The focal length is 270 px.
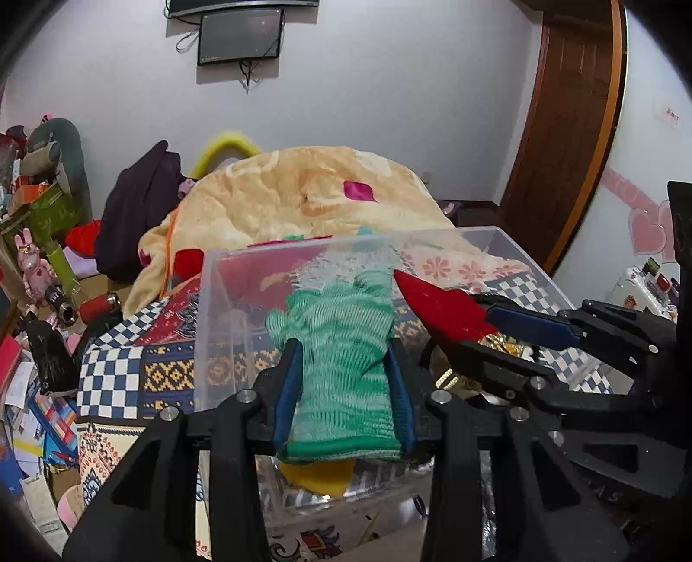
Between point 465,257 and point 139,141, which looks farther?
point 139,141

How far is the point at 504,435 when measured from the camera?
0.059m

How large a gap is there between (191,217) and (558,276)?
5.288ft

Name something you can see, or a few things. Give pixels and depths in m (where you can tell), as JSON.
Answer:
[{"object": "yellow cloth", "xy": [315, 475], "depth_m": 0.104}, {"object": "pouch", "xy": [441, 307], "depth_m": 0.141}, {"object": "clear plastic bin", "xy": [207, 302]}, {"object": "green knitted glove", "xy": [341, 346], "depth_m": 0.104}, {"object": "heaped beige blanket", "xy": [311, 190], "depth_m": 0.627}, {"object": "patterned checkered quilt", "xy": [112, 380]}]

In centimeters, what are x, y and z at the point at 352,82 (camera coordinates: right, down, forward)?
(3.2, -106.8, 115.7)

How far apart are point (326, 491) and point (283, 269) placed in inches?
5.64

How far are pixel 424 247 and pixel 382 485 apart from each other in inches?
7.15

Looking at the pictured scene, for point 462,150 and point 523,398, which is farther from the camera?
point 462,150

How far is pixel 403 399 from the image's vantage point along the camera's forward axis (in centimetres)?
7.8

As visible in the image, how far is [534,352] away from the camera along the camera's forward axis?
0.173 meters

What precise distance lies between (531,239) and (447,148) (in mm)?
1010

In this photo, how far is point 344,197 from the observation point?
62.6 cm

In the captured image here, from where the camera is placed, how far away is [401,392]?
82 mm

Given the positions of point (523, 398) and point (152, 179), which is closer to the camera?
point (523, 398)

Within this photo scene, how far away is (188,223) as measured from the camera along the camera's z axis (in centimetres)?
51.3

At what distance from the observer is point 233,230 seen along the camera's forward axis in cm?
53.9

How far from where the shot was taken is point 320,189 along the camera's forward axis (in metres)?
0.629

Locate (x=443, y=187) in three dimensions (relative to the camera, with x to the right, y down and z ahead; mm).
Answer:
(740, -706, 1864)
